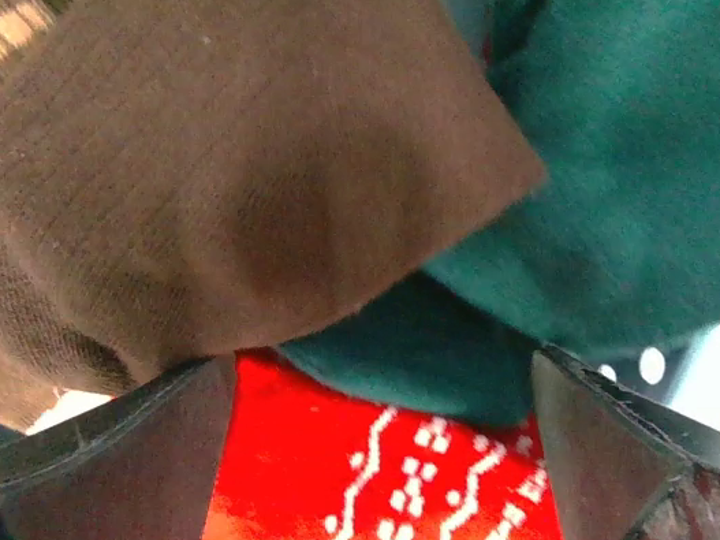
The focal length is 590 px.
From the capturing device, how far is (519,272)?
0.124 meters

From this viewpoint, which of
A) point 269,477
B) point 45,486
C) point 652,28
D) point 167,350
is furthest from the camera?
point 269,477

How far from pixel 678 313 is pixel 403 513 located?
0.079 meters

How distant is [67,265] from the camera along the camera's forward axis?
0.112 metres

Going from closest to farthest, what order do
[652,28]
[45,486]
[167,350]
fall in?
[45,486] → [652,28] → [167,350]

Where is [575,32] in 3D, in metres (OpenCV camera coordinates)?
(0.040, -0.043, 0.107)

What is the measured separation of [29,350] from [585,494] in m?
0.113

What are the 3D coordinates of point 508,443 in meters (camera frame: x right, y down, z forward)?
(0.036, 0.042, 0.140)

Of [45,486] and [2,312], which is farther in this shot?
[2,312]

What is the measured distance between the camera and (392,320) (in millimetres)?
142

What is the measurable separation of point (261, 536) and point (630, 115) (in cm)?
12.9

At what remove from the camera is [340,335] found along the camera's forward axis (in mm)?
137

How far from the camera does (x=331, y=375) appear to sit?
0.441ft

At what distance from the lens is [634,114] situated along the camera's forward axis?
10.8 cm

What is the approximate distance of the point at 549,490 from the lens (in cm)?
13.2

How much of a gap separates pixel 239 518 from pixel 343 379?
4.9 centimetres

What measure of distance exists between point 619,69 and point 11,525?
0.374 feet

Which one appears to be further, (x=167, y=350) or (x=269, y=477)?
(x=269, y=477)

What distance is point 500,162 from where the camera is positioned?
0.101 m

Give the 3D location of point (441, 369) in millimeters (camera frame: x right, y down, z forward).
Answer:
(20, 24, 139)

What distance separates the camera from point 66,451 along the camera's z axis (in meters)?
0.082

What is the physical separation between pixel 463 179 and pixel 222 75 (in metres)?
0.045
